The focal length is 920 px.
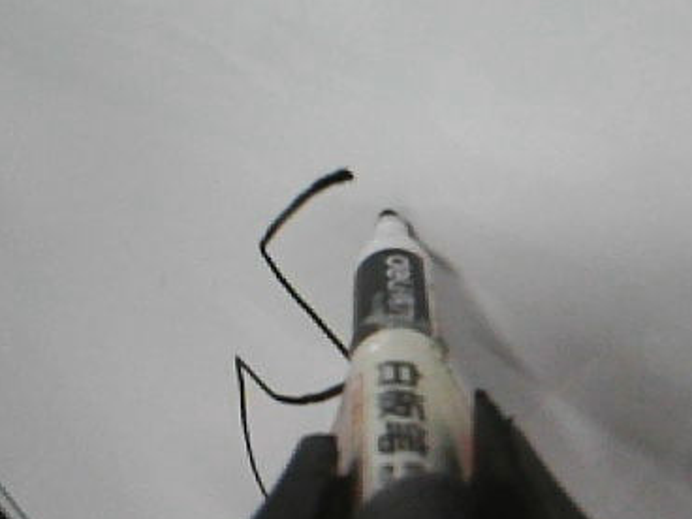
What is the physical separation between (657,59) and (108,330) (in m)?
0.232

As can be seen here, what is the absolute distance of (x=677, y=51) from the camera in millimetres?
137

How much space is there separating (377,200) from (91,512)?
256 mm

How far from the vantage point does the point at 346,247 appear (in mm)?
215

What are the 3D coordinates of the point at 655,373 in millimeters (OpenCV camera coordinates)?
(54, 20, 160)

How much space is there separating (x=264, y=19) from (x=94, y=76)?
0.087 metres

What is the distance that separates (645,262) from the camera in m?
0.153

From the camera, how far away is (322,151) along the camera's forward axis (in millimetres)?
209

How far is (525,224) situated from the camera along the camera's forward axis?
0.172m

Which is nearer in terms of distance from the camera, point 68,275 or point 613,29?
point 613,29

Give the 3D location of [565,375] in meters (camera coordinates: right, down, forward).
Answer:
(0.042, 0.022, 0.177)

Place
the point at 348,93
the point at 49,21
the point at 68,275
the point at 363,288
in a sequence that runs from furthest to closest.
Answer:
the point at 68,275
the point at 49,21
the point at 348,93
the point at 363,288

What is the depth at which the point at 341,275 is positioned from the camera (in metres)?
0.221

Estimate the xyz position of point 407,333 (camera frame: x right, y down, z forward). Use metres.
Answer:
(0.010, 0.012, 0.145)

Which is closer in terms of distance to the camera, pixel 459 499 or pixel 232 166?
pixel 459 499

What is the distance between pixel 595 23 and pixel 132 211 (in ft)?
0.577

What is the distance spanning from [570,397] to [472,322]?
2.6 centimetres

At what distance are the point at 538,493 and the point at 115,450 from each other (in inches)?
11.41

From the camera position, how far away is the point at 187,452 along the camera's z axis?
1.024 feet

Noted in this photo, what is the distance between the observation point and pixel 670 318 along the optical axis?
153 millimetres

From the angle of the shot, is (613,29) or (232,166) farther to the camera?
(232,166)

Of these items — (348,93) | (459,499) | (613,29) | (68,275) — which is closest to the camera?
(459,499)

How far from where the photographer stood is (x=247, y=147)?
23.0cm
